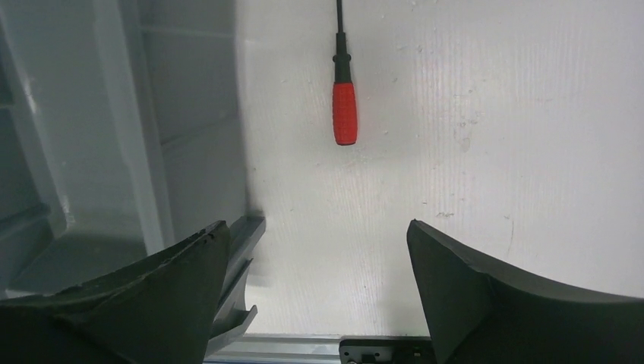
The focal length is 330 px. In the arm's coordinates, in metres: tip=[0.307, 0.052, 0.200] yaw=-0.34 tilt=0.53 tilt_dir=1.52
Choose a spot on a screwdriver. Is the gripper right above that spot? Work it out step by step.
Screwdriver: pixel (345, 110)
Spot straight below the gripper: (351, 137)
Gap right in the image ≈ -0.006 m
Gap up in the image ≈ 0.024 m
Image right, in the arm's axes = (cos(yaw), sin(yaw)) = (cos(-0.34), sin(-0.34)) = (0.943, -0.333)
Image up, in the arm's axes = (-sin(yaw), cos(yaw)) = (0.333, 0.943)
Move = gap right × image right + gap up × image up = -0.006 × (0.943, -0.333) + 0.024 × (0.333, 0.943) = (0.002, 0.025) m
New position = tip + move = (0.307, 0.052) + (0.002, 0.025) = (0.309, 0.077) m
Distance to move = √(0.002² + 0.025²) = 0.025 m
Lined up (within 0.02 m)? 0.025 ≥ 0.02, so no
